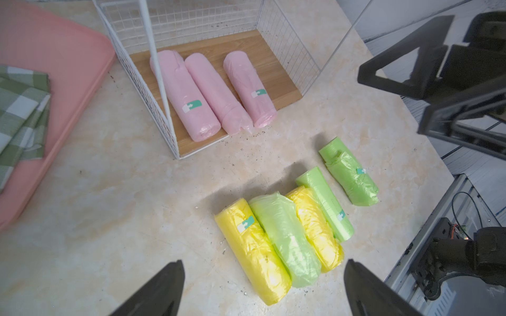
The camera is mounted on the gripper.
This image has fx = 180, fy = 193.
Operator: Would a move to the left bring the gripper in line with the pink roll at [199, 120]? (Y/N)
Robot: Y
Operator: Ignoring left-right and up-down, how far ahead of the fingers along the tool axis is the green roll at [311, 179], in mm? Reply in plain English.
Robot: Ignoring sideways offset, the green roll at [311, 179] is ahead of the fingertips along the tool axis by 206 millimeters.
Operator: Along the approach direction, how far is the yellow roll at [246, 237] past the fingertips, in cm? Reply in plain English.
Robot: The fingertips would draw level with the yellow roll at [246, 237] after a forward move of 11.3 centimeters.
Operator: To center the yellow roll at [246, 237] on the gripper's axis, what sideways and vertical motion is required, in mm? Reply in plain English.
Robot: Aligning the claw with the yellow roll at [246, 237] in the tool frame takes 17 millimeters to the left and 100 millimeters down.
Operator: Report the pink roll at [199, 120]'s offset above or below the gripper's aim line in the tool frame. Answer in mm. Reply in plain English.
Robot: In the end effector's frame, the vertical correction needed to align with the pink roll at [199, 120] is 30 millimeters up.
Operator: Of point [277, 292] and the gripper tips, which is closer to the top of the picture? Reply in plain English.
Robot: The gripper tips are closer to the top edge than point [277, 292].
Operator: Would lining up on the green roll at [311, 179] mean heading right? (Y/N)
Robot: Y
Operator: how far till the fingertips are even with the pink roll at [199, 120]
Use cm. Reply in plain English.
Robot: The forward offset of the pink roll at [199, 120] from the gripper's fingertips along the tool axis is 19.5 centimeters.
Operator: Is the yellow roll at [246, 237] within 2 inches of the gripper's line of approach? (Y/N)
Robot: N
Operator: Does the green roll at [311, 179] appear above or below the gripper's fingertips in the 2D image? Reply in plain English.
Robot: In the 2D image, the green roll at [311, 179] is above the gripper's fingertips.
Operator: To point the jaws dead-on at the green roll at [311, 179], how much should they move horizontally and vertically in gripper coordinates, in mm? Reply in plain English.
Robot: The alignment correction needed for the green roll at [311, 179] in the tool frame is 93 millimeters to the right and 70 millimeters down.
